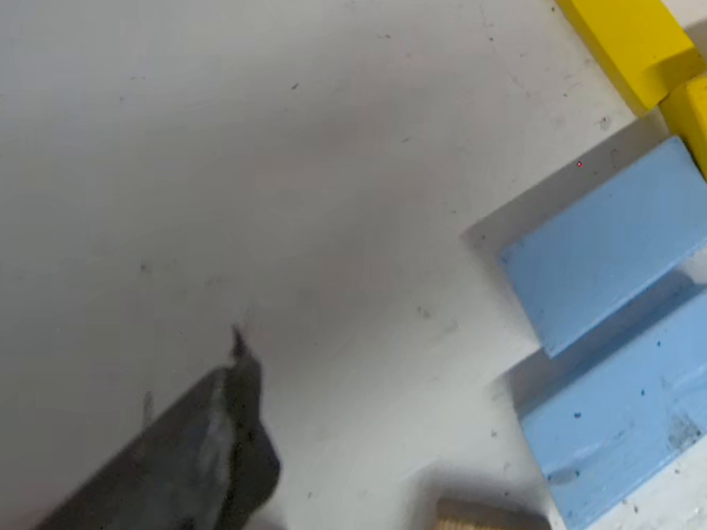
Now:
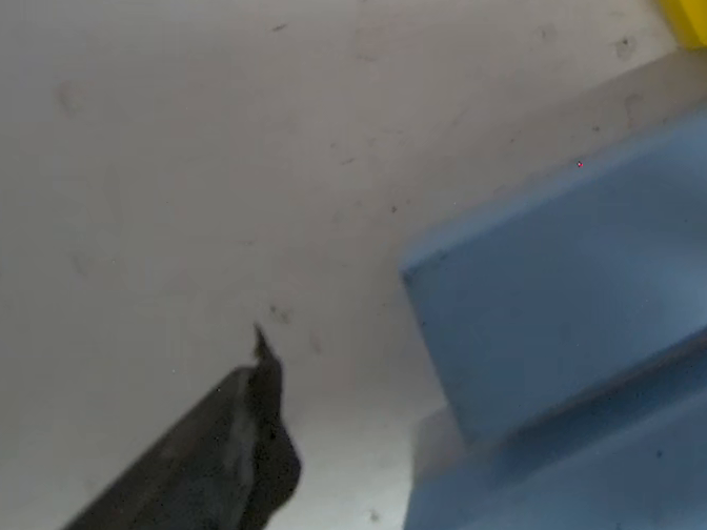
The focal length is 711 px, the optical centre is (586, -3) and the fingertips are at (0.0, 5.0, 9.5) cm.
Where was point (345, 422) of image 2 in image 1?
[469, 374]
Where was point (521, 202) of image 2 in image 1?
[561, 209]
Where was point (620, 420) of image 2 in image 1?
[634, 332]
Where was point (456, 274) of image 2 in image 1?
[530, 254]
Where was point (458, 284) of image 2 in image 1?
[532, 259]
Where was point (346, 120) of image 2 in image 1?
[451, 187]
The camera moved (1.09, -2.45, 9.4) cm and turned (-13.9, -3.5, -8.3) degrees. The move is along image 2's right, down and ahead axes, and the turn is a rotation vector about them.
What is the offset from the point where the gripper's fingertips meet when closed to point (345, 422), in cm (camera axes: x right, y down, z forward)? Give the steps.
Match in image 1: (469, 374)
Lens distortion: small
With the camera's turn undone = (469, 374) rotated by (13.9, 3.5, 8.3) degrees = (485, 158)
Shift in y = 158 - 422 = -264 px
Pixels from centre = 158 - (-3) = 161 px
Depth = (focal length · move down - pixels from centre · move ahead) / shift = (711 · (-2.45) - 161 · 9.4) / (-264) = (-1741.95 - 1513.4) / (-264) = -3255.35 / (-264) = 12.3 cm
Right of the camera ≈ -4.2 cm
Down from the camera ≈ 6.9 cm
Offset = (right, down, depth) - fingertips = (-4.2, 6.9, 12.3) - (0.0, 5.0, 9.5) = (-4.2, 1.9, 2.8) cm
Would closing now pinch that exact spot? no
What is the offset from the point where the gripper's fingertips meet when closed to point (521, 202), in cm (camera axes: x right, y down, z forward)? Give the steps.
Match in image 1: (561, 209)
Lens distortion: small
With the camera's turn undone = (561, 209) rotated by (13.9, 3.5, 8.3) degrees = (588, 29)
Shift in y = 29 - 202 = -173 px
Pixels from centre = 29 - (-3) = 32 px
Depth = (focal length · move down - pixels from centre · move ahead) / shift = (711 · (-2.45) - 32 · 9.4) / (-173) = (-1741.95 - 300.8) / (-173) = -2042.75 / (-173) = 11.8 cm
Right of the camera ≈ -1.1 cm
Down from the camera ≈ 3.2 cm
Offset = (right, down, depth) - fingertips = (-1.1, 3.2, 11.8) - (0.0, 5.0, 9.5) = (-1.1, -1.8, 2.3) cm
Would closing now pinch that exact spot? no
